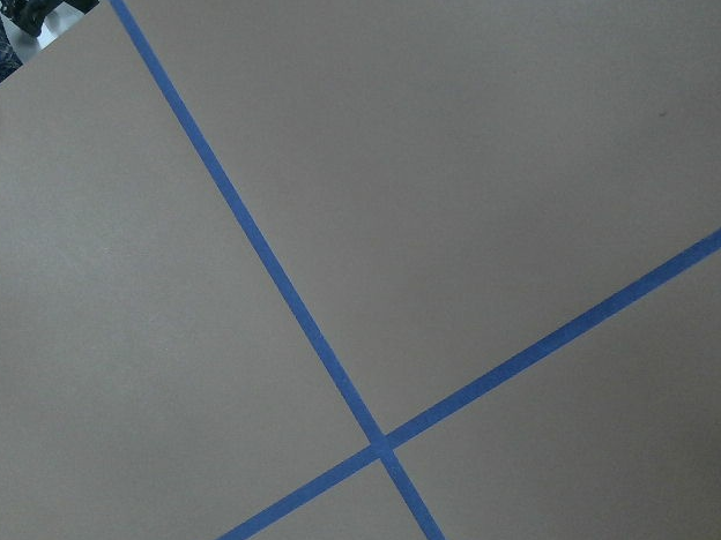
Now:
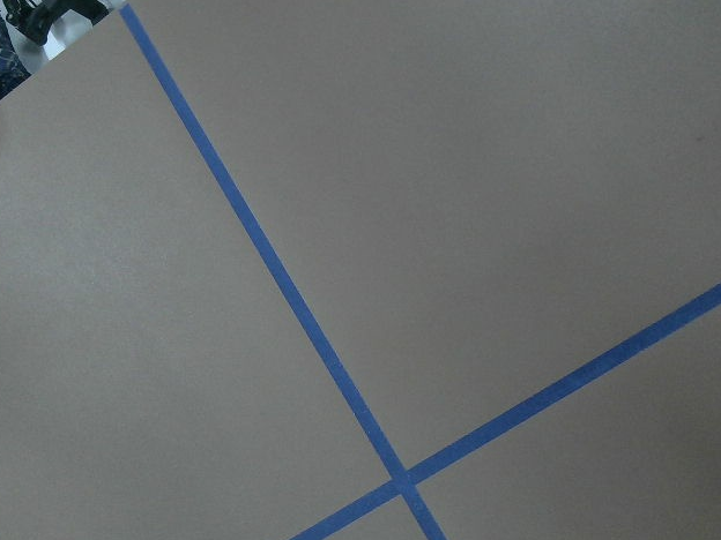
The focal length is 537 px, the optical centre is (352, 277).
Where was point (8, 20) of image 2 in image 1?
[3, 12]
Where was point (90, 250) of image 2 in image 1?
[82, 231]
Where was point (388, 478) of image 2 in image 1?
[367, 443]
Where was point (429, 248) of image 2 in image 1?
[406, 223]
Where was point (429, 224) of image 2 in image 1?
[406, 200]
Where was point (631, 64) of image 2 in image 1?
[597, 44]
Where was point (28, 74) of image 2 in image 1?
[21, 64]
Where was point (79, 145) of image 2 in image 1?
[70, 130]
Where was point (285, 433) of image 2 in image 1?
[270, 402]
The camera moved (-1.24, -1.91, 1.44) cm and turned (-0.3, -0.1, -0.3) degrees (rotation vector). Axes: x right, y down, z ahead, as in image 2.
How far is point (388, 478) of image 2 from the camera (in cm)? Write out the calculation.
Same point in image 1: (367, 443)
Lens distortion: small
With the camera's turn undone = (367, 443) rotated by (0.3, 0.1, 0.3) degrees = (367, 440)
Disparity in y = 440 - 478 = -38 px
Pixels from centre = 440 - 277 = 163 px
Depth = (focal length * move down - pixels from centre * move ahead) / disparity = (537 * (-1.91) - 163 * 1.44) / (-38) = (-1025.67 - 234.72) / (-38) = -1260.39 / (-38) = 33.2 cm
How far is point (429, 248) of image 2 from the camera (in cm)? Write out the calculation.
Same point in image 1: (406, 223)
Lens distortion: small
With the camera's turn undone = (406, 223) rotated by (0.3, 0.1, 0.3) degrees = (407, 220)
Disparity in y = 220 - 248 = -28 px
Pixels from centre = 220 - 277 = -57 px
Depth = (focal length * move down - pixels from centre * move ahead) / disparity = (537 * (-1.91) - (-57) * 1.44) / (-28) = (-1025.67 - (-82.08)) / (-28) = -943.59 / (-28) = 33.7 cm
